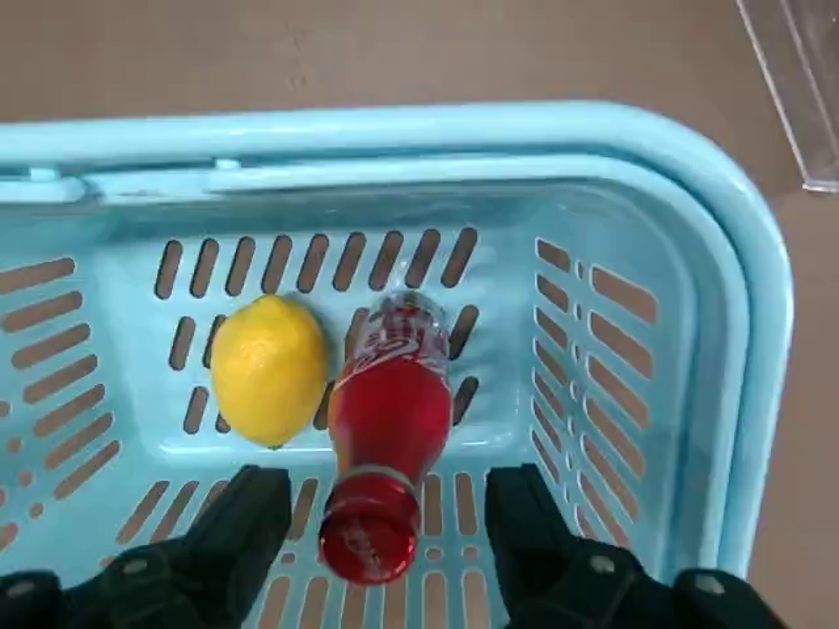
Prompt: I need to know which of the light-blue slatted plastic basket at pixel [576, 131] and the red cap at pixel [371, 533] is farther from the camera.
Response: The red cap, I'd say.

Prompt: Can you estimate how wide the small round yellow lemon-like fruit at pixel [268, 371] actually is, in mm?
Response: About 64 mm across.

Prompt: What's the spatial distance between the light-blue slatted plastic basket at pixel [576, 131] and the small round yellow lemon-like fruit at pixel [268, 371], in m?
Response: About 0.203 m apart.

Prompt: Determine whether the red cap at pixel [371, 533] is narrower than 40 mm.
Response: yes

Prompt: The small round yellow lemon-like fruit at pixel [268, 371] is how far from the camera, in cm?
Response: Looks like 26.5 cm.

